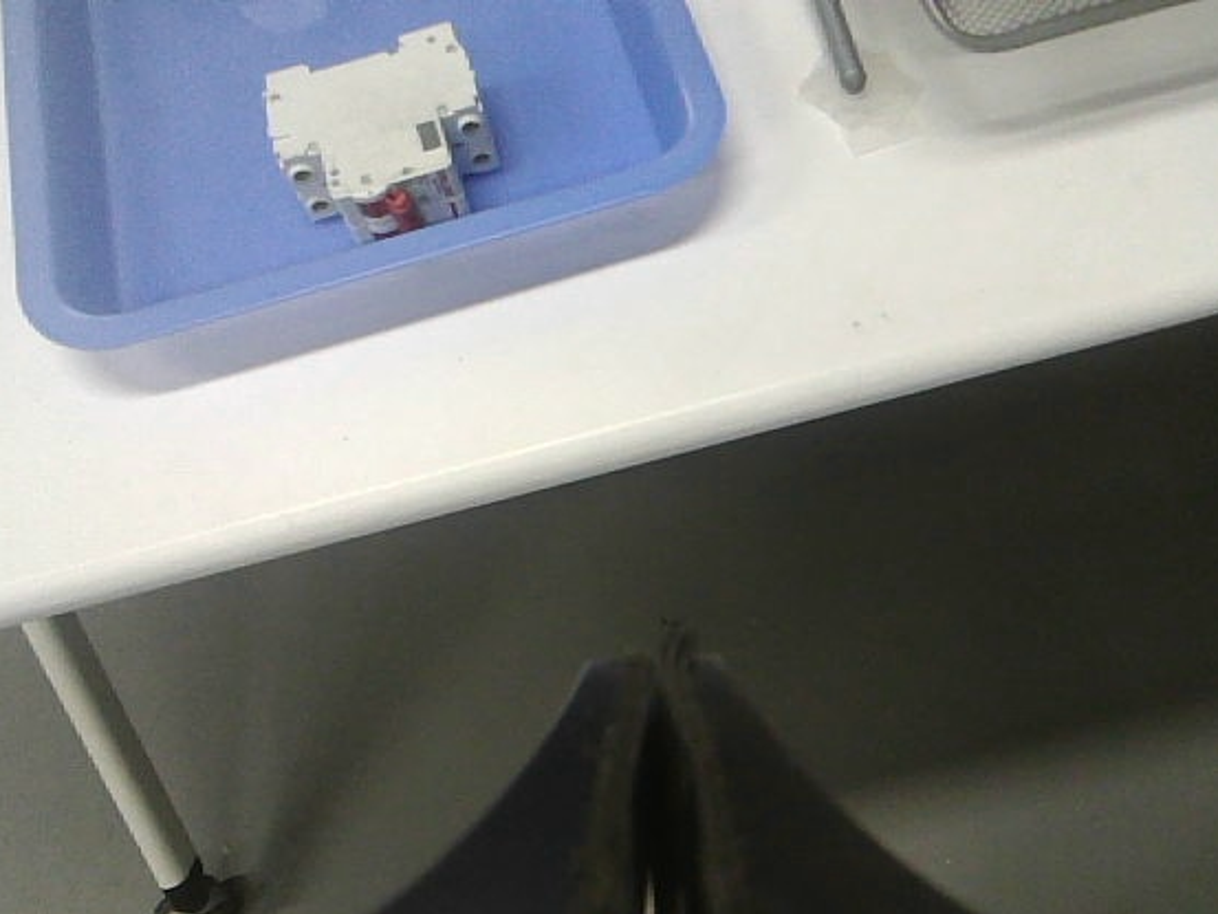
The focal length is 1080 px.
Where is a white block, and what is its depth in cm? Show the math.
Location: (375, 144)
Endpoints: (283, 169), (484, 109)
Size in pixels = sqrt((484 - 283)^2 + (169 - 109)^2) = 210 px
True size: about 7.4 cm
Depth = focal length * true size / size in pixels = 1080 * 7.4 / 210 = 38.1 cm
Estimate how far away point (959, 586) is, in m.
1.161
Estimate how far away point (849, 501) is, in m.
1.206
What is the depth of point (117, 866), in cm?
112.5
